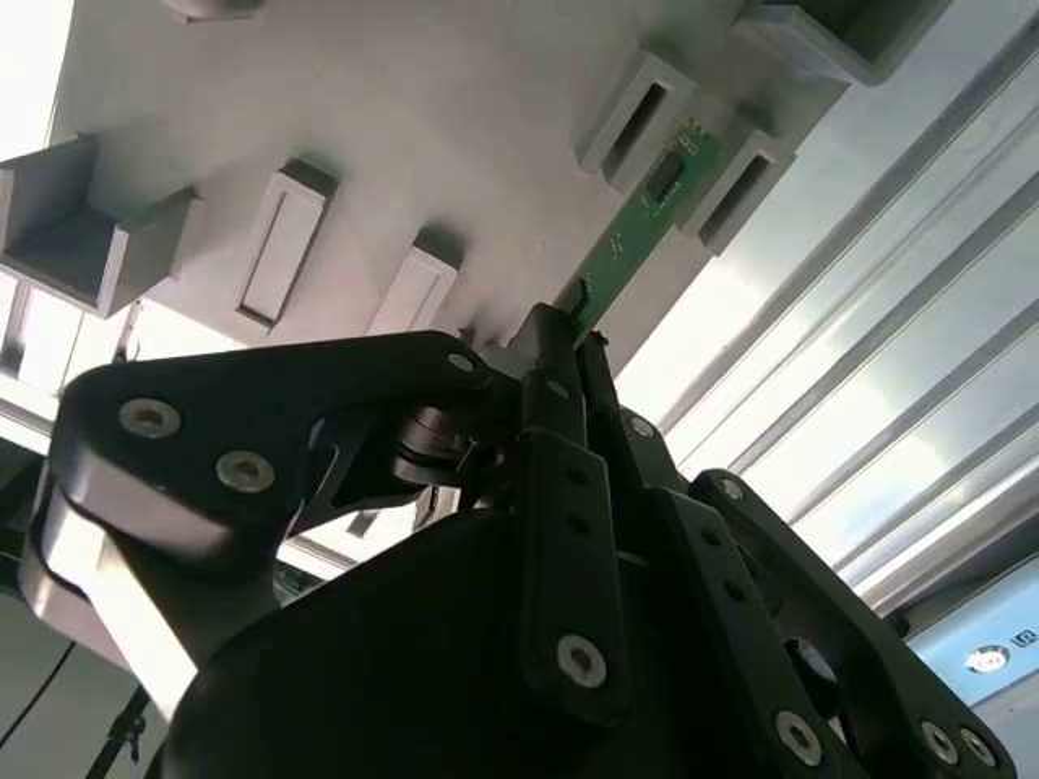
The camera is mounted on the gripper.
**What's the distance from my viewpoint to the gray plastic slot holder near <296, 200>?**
By my estimate, the gray plastic slot holder near <296, 200> is 202 mm from the camera.

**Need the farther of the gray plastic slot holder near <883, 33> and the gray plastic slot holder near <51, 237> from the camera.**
Between the gray plastic slot holder near <883, 33> and the gray plastic slot holder near <51, 237>, the greater distance from the camera belongs to the gray plastic slot holder near <51, 237>.

